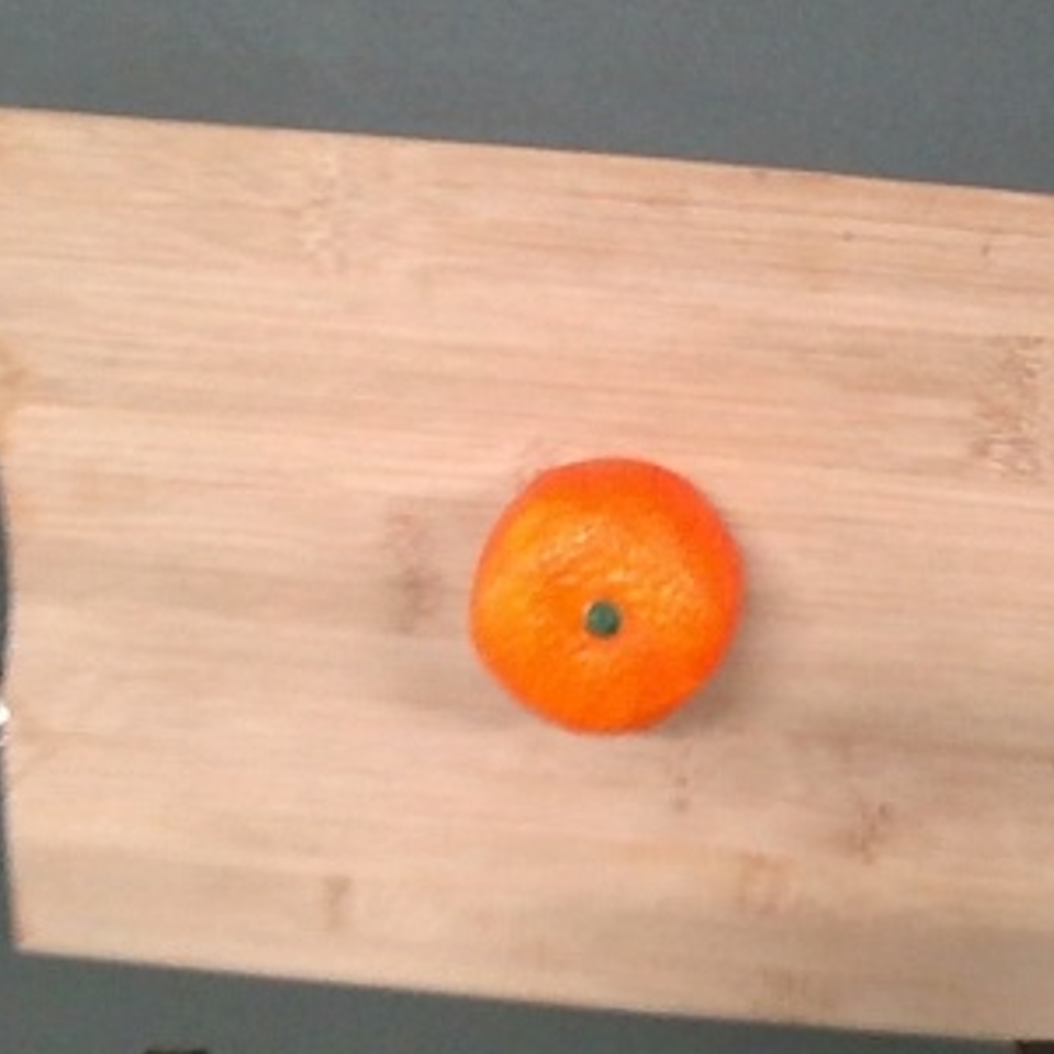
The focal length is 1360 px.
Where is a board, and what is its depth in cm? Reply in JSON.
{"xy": [274, 393], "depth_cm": 35.8}
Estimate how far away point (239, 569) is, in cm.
37.1
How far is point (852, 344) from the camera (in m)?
0.35
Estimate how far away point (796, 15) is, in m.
0.34
